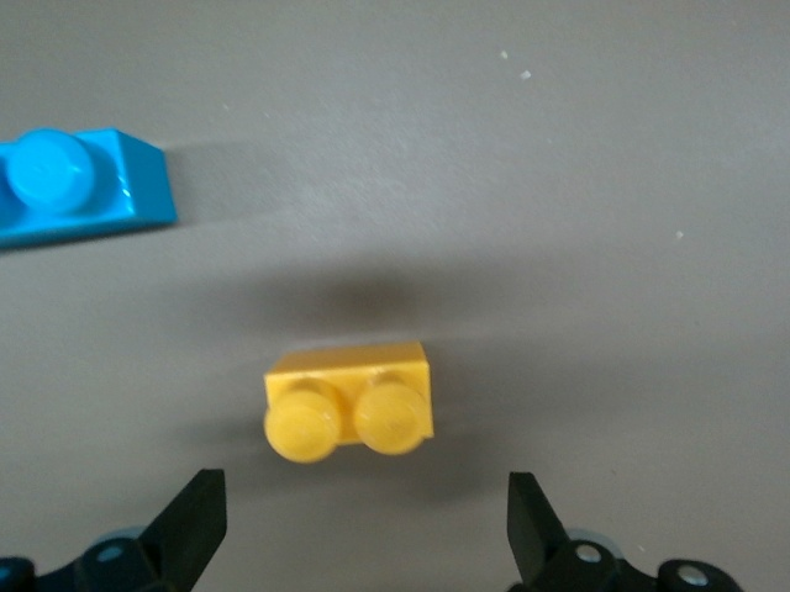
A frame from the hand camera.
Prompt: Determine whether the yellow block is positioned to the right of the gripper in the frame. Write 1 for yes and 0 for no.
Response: 0

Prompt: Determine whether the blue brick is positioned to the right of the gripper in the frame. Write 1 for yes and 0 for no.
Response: 0

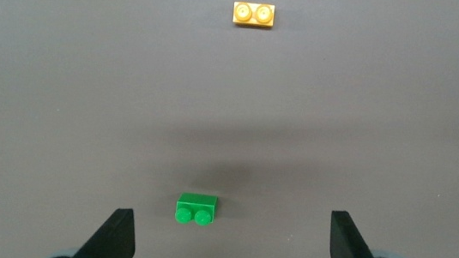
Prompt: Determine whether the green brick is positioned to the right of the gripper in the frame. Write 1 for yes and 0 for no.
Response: 0

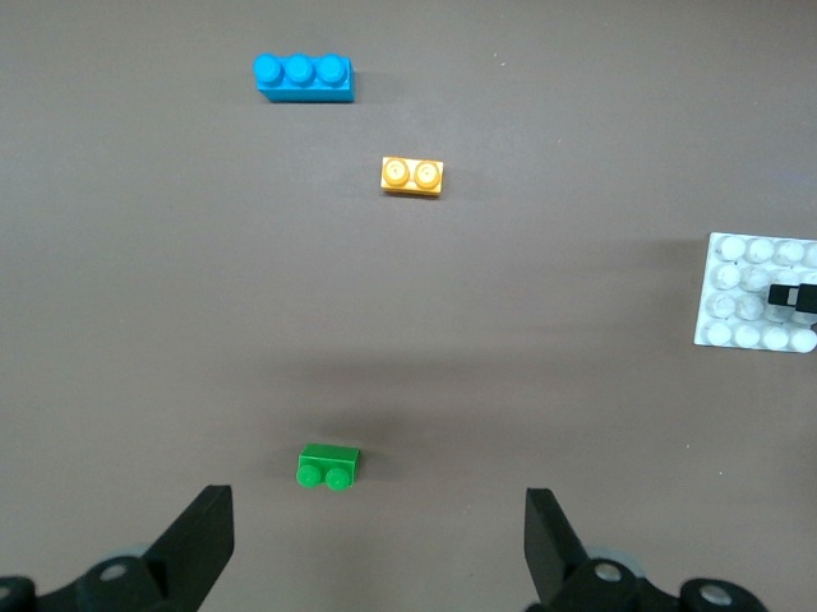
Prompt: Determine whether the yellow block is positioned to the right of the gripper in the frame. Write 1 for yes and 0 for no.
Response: 1

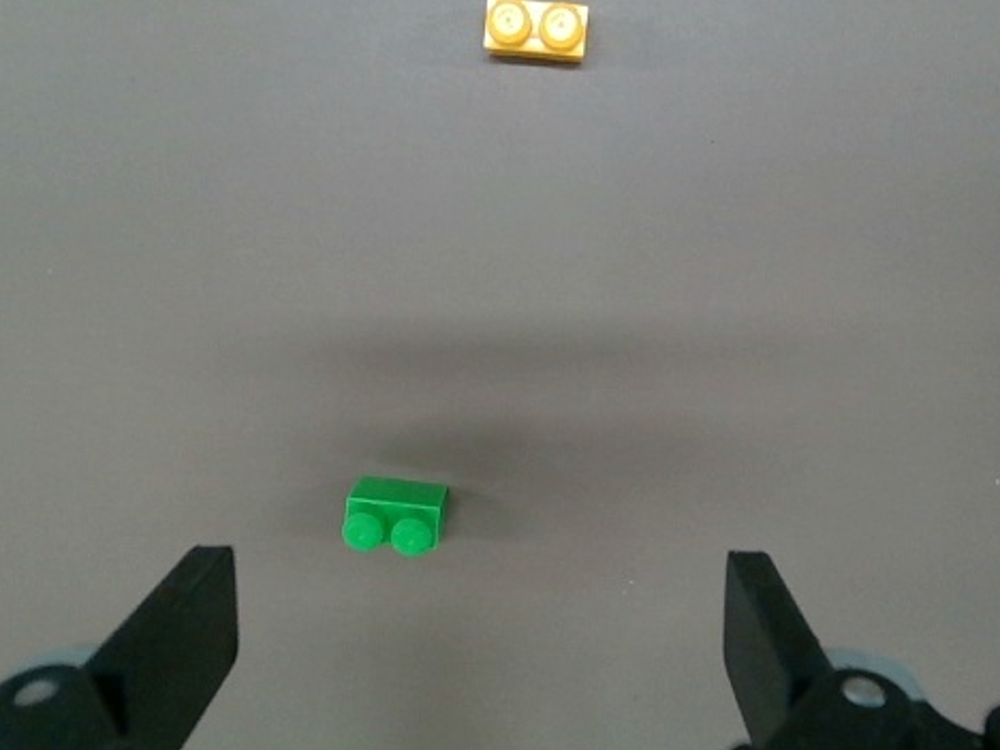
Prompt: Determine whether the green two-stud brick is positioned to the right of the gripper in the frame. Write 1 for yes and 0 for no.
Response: 0

